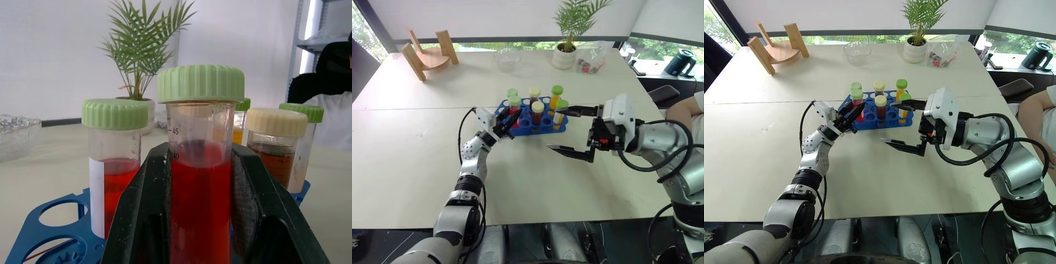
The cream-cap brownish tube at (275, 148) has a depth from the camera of 13.2 cm.
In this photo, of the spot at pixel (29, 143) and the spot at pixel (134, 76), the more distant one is the spot at pixel (134, 76).
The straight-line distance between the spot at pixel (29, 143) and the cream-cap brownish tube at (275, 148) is 35.6 cm.
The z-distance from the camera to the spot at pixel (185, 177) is 8.3 cm.
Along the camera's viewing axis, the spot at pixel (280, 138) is 12.9 cm out.
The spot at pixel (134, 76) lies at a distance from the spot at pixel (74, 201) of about 37.7 cm.
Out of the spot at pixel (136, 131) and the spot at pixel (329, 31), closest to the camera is the spot at pixel (136, 131).
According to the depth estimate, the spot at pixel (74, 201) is 15.9 cm from the camera.
